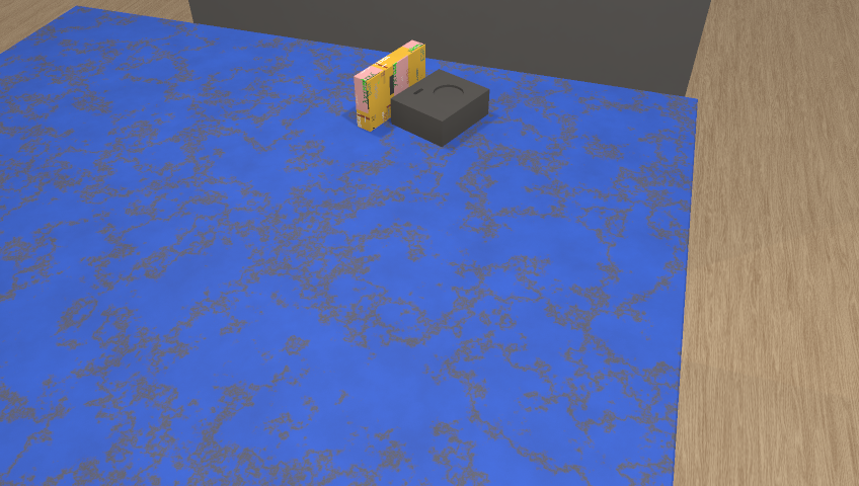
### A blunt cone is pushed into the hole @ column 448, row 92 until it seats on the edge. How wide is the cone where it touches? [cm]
about 4.2 centimeters

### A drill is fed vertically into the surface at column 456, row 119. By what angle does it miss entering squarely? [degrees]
about 89°

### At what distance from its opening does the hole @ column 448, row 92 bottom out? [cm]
about 0.4 centimeters

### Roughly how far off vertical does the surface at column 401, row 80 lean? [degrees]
about 0°

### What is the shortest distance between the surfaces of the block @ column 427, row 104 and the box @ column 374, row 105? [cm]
about 1.0 centimeters

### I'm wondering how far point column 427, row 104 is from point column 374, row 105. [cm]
about 7.4 centimeters

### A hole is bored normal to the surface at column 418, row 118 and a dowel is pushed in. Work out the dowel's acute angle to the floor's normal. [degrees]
about 90°

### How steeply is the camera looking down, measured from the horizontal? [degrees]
about 42°

